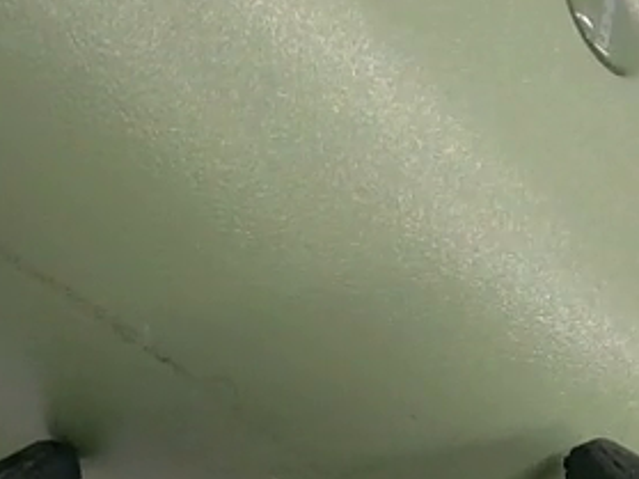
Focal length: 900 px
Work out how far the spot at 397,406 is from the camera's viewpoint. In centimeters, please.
13.4

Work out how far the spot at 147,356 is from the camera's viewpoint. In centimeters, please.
13.0

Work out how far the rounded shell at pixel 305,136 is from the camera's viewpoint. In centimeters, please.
12.4

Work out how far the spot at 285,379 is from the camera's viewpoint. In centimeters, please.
13.2

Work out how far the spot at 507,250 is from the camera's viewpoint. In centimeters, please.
13.4

